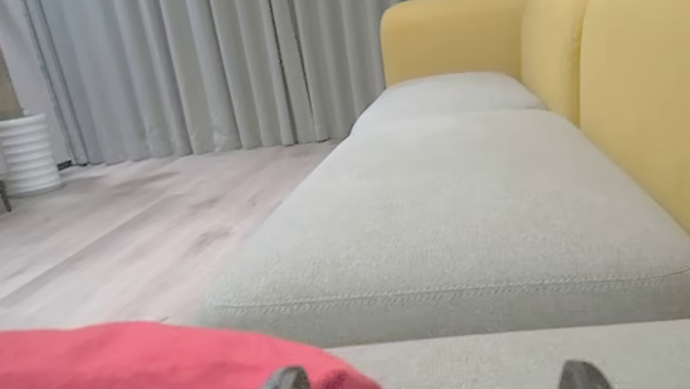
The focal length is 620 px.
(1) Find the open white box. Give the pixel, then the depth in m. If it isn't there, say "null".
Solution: null
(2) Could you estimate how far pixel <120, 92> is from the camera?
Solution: 4.00 m
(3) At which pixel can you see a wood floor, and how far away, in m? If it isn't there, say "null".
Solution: <98, 236>, 2.40 m
